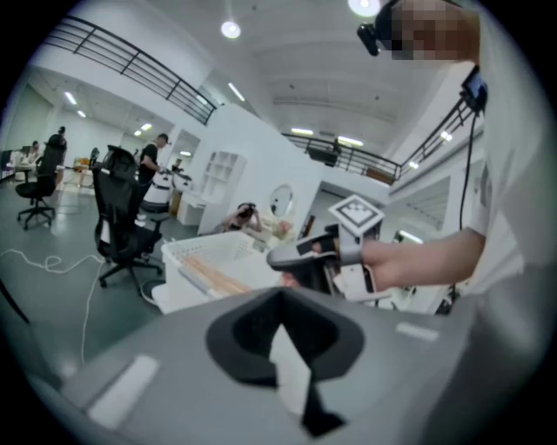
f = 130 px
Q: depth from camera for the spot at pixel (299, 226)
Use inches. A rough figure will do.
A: 91 in.
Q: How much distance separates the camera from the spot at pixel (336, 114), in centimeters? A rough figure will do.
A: 408 cm.
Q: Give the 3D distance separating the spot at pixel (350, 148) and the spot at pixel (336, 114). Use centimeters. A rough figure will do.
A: 217 cm.
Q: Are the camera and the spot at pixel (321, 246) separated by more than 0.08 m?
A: Yes.
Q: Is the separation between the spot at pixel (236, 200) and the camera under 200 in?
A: Yes.
